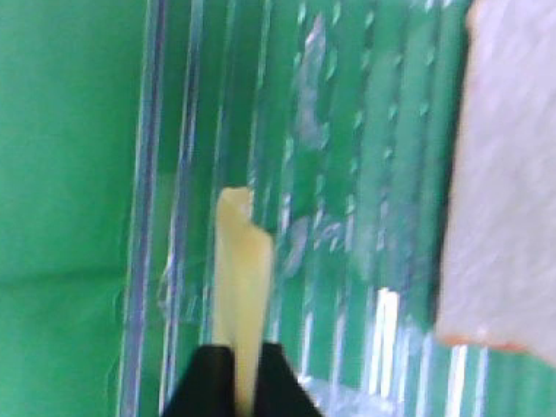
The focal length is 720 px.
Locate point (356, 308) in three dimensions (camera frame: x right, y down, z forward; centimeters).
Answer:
(2.6, 3.3, 24.0)

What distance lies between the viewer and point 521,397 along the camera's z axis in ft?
0.854

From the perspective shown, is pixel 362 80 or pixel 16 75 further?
pixel 362 80

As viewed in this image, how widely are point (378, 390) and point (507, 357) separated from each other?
4.8 centimetres

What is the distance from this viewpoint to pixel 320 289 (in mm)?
236

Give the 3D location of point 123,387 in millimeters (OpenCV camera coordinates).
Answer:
(-48, 56, 222)

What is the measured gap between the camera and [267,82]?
0.223 m

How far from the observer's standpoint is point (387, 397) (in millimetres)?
246

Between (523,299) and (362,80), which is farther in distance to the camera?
(362,80)

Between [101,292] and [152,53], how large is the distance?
0.074m

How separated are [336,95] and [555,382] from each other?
13.0cm

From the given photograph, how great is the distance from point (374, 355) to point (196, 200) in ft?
0.263

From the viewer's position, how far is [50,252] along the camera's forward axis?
21.2 centimetres

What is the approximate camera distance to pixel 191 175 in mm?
220

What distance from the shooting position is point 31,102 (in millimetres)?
205

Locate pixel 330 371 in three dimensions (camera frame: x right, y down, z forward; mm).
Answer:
(17, 54, 240)

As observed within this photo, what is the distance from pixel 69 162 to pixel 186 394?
12.9 cm

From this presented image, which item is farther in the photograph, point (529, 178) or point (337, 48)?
point (337, 48)

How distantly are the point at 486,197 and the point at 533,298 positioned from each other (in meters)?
0.034

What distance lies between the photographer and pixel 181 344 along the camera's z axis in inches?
8.84

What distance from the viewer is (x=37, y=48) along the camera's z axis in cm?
20.4
